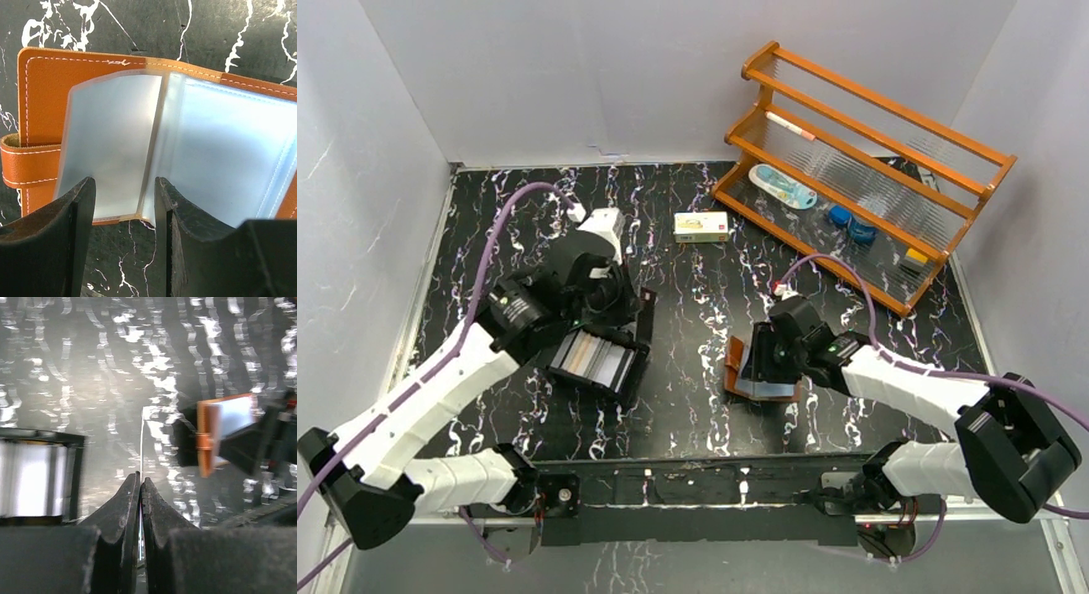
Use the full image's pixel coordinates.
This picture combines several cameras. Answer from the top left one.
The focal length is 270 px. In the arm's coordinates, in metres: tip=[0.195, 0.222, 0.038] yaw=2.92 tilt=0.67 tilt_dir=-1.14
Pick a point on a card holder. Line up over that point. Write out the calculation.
Card holder: at (42, 80)
Going straight down, the gripper lands at: (123, 182)
Gap right in the picture ~ -0.019 m
Gap up in the picture ~ 0.057 m
Picture right, in the arm's axes = (cos(yaw), sin(yaw)) = (cos(2.92), sin(2.92)) = (-0.976, 0.220)
Picture up, in the arm's axes = (-sin(yaw), cos(yaw)) = (-0.220, -0.976)
Move = gap right * picture right + gap up * picture up = -0.019 * (-0.976, 0.220) + 0.057 * (-0.220, -0.976) = (0.006, -0.060) m
New position = tip + move = (0.195, 0.222) + (0.006, -0.060) = (0.201, 0.162) m
Distance to move = sqrt(0.006**2 + (-0.060)**2) = 0.060 m
Lined up before the move (within 0.02 m)? 0.060 >= 0.02, so no
